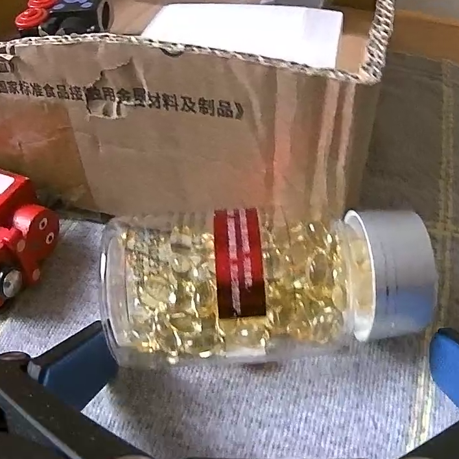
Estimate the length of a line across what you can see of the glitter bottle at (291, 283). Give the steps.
Physical size ≈ 9.1 cm
Edge pixels: (102, 290), (435, 279)
Apparent size = √((435 − 102)² + (290 − 279)²) = 333 px
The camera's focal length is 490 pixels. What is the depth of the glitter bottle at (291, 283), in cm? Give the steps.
Depth = focal length × physical size / apparent size = 490 × 9.1 / 333 = 13.4 cm
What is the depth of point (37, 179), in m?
0.177
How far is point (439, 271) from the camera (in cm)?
17.7
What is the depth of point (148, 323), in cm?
12.4
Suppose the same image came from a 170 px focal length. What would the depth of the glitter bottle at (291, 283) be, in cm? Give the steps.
Depth = focal length × physical size / apparent size = 170 × 9.1 / 333 = 4.6 cm
